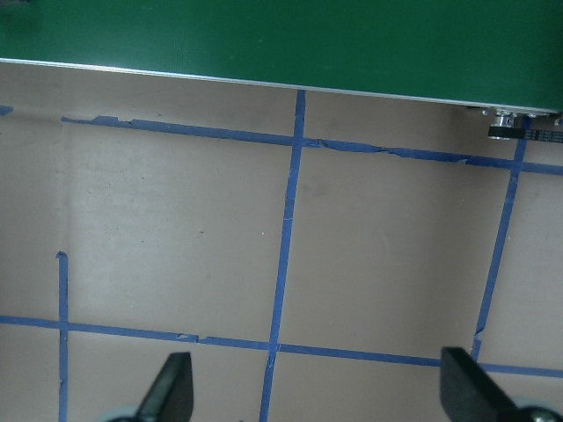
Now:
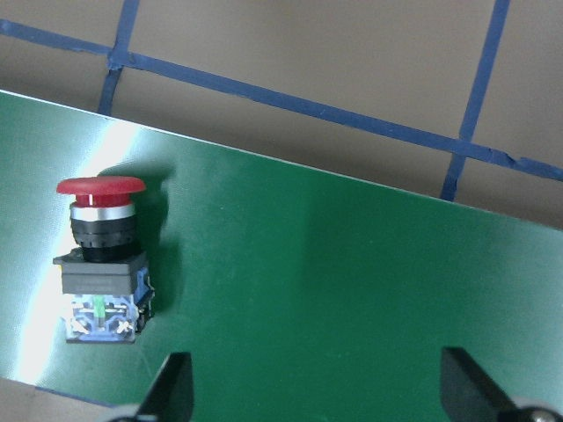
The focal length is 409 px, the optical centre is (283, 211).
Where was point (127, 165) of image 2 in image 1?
out of view
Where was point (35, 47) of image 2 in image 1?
out of view
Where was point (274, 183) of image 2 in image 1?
out of view
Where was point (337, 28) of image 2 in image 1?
out of view
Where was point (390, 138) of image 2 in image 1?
out of view
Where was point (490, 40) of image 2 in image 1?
out of view
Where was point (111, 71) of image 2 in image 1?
out of view
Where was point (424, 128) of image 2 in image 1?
out of view
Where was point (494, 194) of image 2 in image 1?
out of view
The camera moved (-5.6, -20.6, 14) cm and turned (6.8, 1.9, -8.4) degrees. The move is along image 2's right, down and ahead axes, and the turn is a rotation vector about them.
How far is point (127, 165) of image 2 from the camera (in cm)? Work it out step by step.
In image 1: out of view, so can't triangulate
Estimated depth ~ 21.4 cm
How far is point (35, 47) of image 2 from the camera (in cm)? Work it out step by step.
In image 1: out of view, so can't triangulate
Estimated depth ~ 27.5 cm
